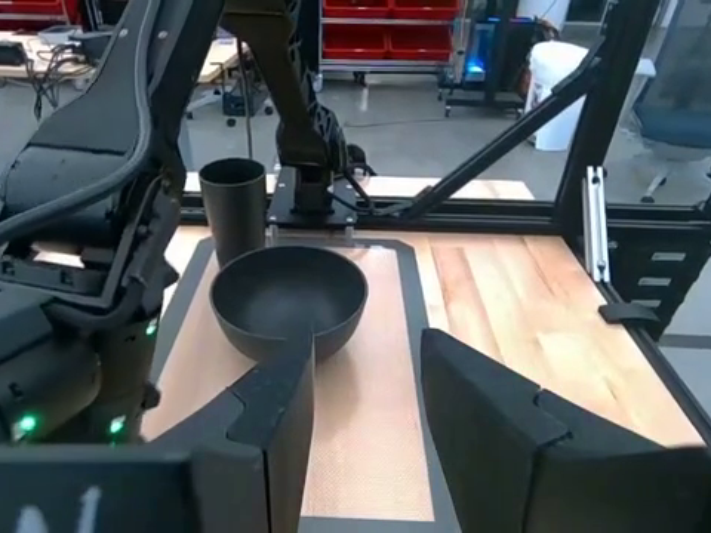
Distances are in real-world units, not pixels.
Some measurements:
1. For the log: distance between pixel 42,139 and pixel 446,256?
Around 50.8 centimetres.
2. Can you tell how far pixel 609,88 is from the camera?
Around 59.3 centimetres.
3. Quick one: pixel 446,256 nearer the lens than pixel 42,139?
No.
4. What's the z-distance of pixel 394,379 from the camera?
Around 46.5 centimetres.
5. depth of pixel 704,421
Around 44.4 centimetres.
